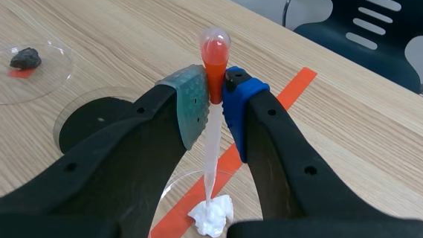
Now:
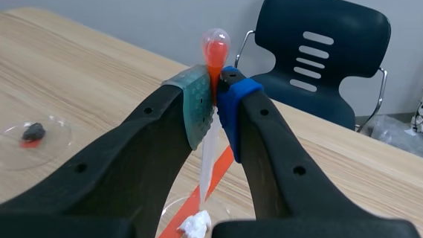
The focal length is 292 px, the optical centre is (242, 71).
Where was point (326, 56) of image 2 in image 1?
[398, 8]
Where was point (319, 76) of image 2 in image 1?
[383, 32]
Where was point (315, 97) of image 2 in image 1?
[374, 56]
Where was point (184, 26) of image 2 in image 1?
out of view
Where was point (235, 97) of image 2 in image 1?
on the gripper
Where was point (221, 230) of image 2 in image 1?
on the gripper
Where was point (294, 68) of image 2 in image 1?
[354, 20]
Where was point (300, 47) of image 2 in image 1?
out of view
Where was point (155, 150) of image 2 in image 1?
on the gripper
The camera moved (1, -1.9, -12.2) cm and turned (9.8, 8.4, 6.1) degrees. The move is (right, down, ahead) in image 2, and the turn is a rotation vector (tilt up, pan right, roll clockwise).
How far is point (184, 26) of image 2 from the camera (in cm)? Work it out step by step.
Match in image 1: out of view, so can't triangulate
Depth ≈ 119.2 cm
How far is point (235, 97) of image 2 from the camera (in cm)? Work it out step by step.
Match in image 1: it moves with the camera, so can't triangulate
Depth ≈ 9.9 cm
